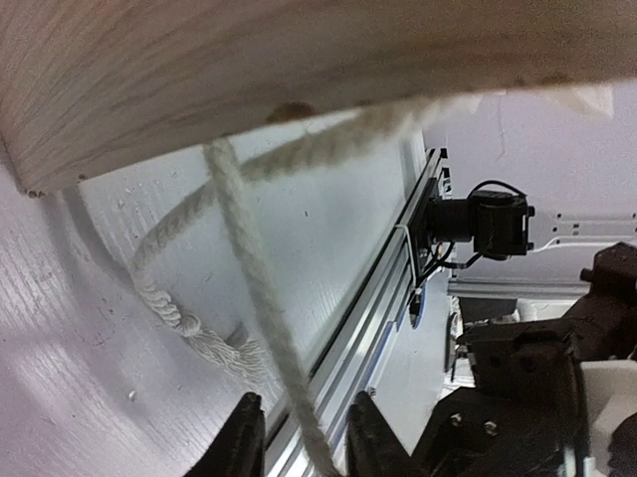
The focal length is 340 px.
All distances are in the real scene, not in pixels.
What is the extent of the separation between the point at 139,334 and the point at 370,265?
241mm

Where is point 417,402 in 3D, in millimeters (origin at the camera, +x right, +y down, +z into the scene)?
(180, 284, 503)

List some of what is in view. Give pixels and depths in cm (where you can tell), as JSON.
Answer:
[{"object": "tassel", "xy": [214, 343], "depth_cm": 14.6}, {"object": "white rope", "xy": [244, 258]}]

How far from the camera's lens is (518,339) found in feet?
0.39

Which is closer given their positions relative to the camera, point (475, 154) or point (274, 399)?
point (274, 399)

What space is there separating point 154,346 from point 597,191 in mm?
707

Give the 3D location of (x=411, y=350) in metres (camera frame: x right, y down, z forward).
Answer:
(0.139, 0.161, 0.436)

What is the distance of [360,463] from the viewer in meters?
0.07

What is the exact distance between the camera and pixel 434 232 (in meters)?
0.44

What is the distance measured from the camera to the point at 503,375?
12.0cm

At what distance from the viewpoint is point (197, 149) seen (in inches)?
5.46

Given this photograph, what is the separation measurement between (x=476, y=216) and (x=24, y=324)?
455mm

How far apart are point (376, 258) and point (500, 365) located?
0.704 ft

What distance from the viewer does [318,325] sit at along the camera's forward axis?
0.23 meters

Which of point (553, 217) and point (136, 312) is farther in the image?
point (553, 217)

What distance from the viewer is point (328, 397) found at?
22.2cm

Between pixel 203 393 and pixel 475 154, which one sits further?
pixel 475 154

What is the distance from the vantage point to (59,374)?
0.08m
